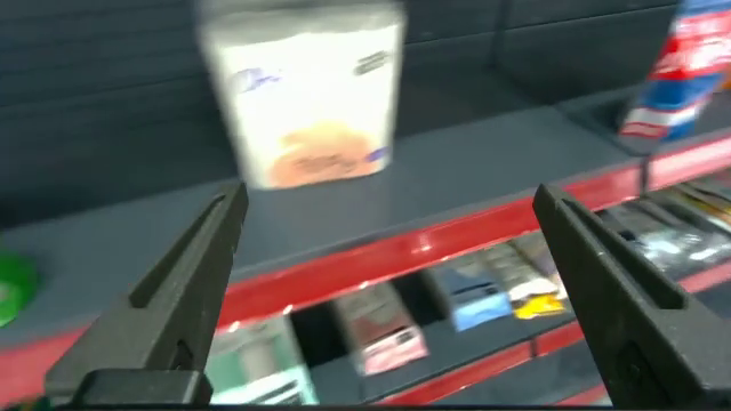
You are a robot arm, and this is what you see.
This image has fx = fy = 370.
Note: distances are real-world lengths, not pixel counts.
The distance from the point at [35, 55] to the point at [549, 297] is 90 cm.
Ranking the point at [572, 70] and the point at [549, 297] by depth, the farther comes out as the point at [549, 297].
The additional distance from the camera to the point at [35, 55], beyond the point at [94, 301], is 12 cm.
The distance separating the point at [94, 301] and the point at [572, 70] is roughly 71 cm.
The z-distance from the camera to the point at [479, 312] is 72 cm.
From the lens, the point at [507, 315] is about 74 cm away.
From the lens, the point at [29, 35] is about 43 cm away.
